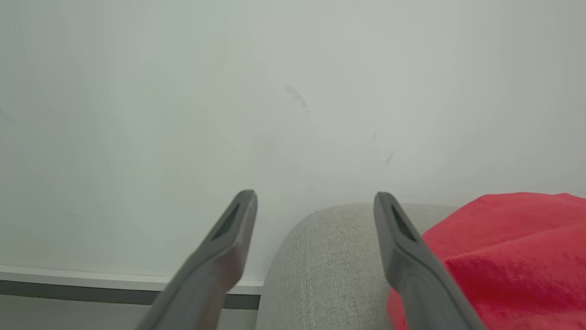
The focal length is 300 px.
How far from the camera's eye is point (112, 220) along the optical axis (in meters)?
0.523

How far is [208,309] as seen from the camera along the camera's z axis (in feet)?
0.229

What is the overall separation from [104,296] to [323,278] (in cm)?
52.7

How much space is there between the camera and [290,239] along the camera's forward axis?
349 millimetres

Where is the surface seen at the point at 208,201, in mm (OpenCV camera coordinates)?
(-142, 61, 510)

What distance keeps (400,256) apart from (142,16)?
44.8cm

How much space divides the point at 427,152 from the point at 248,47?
0.317 meters

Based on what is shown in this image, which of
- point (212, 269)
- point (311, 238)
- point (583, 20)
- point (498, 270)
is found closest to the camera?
point (212, 269)

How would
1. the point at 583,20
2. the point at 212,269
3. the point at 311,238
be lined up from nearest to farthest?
the point at 212,269 < the point at 311,238 < the point at 583,20

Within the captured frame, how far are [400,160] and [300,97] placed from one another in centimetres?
19.4

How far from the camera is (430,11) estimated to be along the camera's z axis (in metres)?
0.395

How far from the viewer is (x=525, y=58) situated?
412 mm

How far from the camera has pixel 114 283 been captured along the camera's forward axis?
563 millimetres

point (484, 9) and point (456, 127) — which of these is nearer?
point (484, 9)

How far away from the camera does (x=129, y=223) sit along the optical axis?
52.7 centimetres

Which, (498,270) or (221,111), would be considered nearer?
(498,270)

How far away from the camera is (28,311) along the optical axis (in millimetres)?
540

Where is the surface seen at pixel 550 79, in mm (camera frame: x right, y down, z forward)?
(393, -132, 422)

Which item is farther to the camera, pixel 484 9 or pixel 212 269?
pixel 484 9

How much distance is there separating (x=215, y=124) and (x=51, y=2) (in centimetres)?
24.6

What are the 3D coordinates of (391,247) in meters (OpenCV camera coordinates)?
(0.028, 0.024, 0.084)

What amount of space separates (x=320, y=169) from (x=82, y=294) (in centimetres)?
51.4

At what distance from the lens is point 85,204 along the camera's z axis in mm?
511
